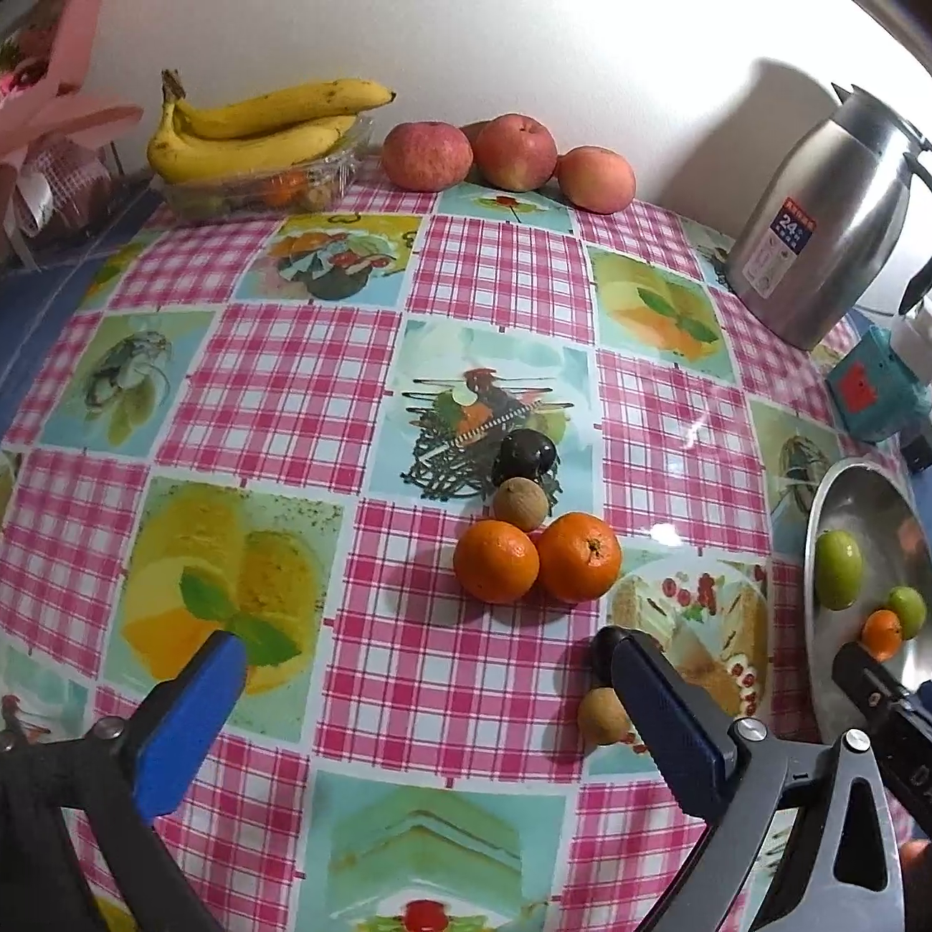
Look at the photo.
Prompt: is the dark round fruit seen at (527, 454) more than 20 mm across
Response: Yep.

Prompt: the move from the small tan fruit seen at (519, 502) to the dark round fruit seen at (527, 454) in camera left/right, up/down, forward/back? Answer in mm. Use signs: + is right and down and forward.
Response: (6, -23, 11)

